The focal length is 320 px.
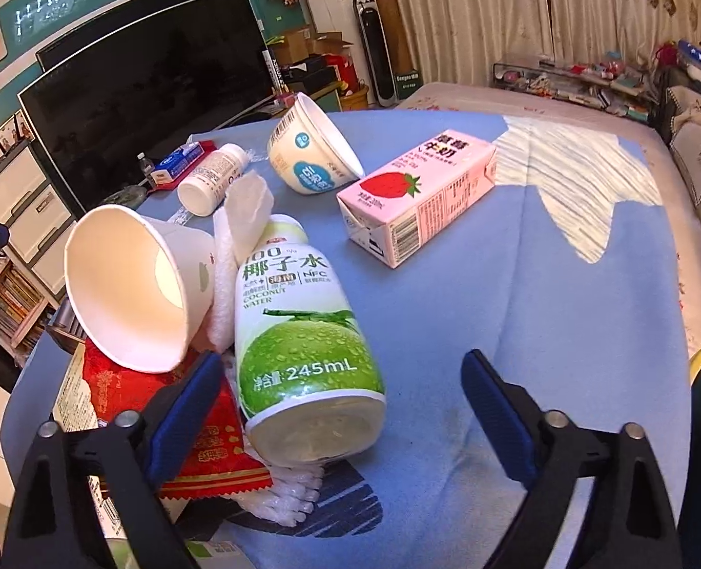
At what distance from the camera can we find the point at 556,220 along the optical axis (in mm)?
188

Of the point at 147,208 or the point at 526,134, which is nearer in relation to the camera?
the point at 526,134

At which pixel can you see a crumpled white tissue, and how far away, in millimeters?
(241, 220), 145 millimeters

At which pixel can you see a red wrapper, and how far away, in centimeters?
(139, 395), 10.2 centimeters

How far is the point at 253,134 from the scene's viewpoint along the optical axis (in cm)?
39.4

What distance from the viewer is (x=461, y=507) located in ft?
0.343

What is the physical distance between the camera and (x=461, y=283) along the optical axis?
0.179 m

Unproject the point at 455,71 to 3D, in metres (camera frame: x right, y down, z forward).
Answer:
(0.877, -1.716, 2.039)

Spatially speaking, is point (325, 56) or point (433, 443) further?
point (325, 56)

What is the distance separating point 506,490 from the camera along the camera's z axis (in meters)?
0.104

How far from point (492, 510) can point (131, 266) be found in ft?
0.636

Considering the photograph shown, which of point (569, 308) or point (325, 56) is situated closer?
point (569, 308)

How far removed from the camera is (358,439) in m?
0.107

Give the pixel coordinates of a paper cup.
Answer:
(139,287)

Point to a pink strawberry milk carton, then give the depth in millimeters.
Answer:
(420,195), 178 millimeters

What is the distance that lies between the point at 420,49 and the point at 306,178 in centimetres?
266.6

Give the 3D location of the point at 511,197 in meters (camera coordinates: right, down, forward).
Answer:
(0.124, -0.065, 0.213)

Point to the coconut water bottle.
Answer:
(300,338)

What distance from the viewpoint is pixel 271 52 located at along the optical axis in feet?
5.004

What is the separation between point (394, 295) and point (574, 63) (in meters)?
2.668

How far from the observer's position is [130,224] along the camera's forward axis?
4.29 inches

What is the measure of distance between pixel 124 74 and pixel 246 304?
174.3 centimetres

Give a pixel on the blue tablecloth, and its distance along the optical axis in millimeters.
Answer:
[575, 324], 142 millimeters
